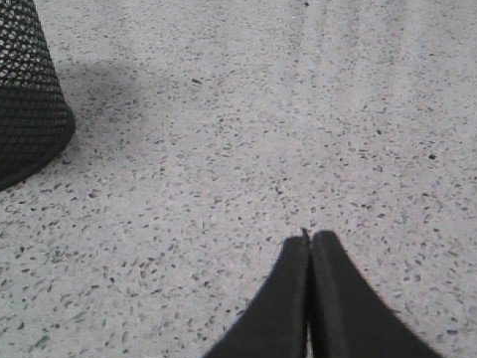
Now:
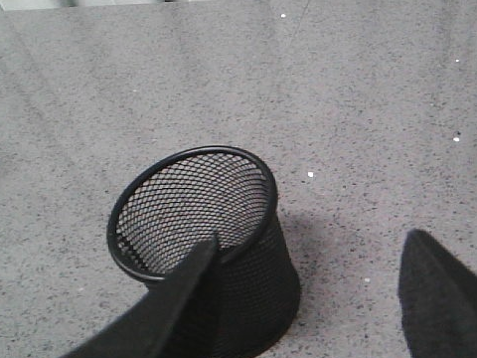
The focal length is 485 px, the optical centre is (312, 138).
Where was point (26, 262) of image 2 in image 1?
out of view
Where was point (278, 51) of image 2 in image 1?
out of view
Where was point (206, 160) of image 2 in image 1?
out of view
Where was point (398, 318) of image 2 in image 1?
[212, 150]
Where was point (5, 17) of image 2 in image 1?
out of view
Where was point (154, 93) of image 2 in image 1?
out of view
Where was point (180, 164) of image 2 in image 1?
out of view
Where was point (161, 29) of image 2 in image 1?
out of view
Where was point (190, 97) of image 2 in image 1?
out of view
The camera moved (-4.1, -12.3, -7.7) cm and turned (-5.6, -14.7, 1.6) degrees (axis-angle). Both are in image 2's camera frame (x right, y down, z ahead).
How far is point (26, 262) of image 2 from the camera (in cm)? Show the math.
In image 1: out of view, so can't triangulate
Depth by eye ≈ 37.2 cm
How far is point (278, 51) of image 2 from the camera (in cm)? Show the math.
In image 1: out of view, so can't triangulate
Depth by eye ≈ 53.9 cm
